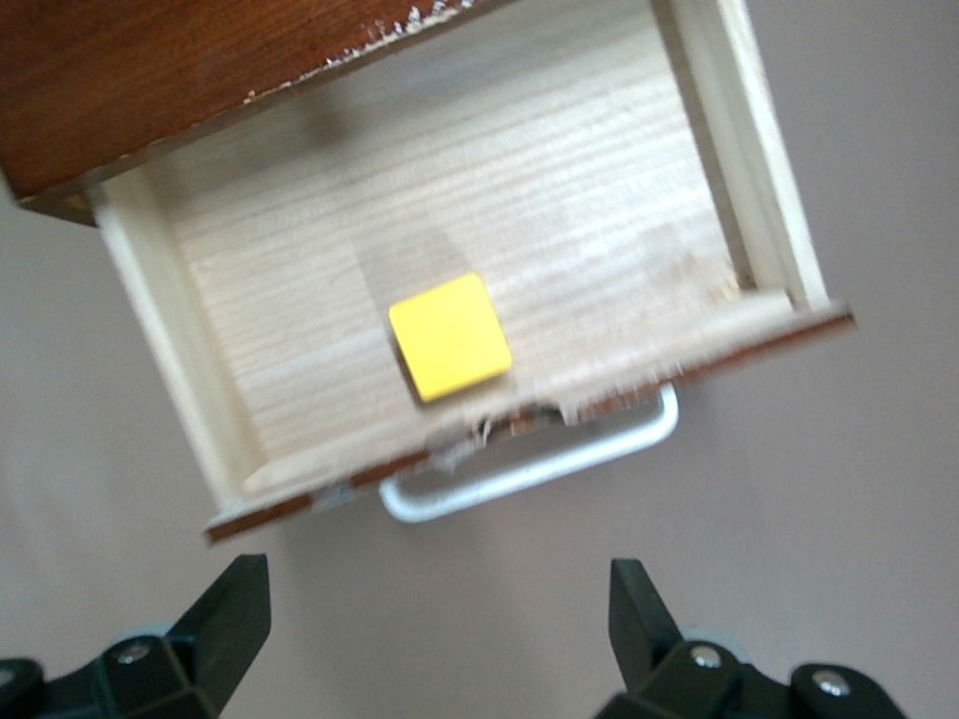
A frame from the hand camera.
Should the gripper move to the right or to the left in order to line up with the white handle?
left
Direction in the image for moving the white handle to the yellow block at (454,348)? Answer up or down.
up
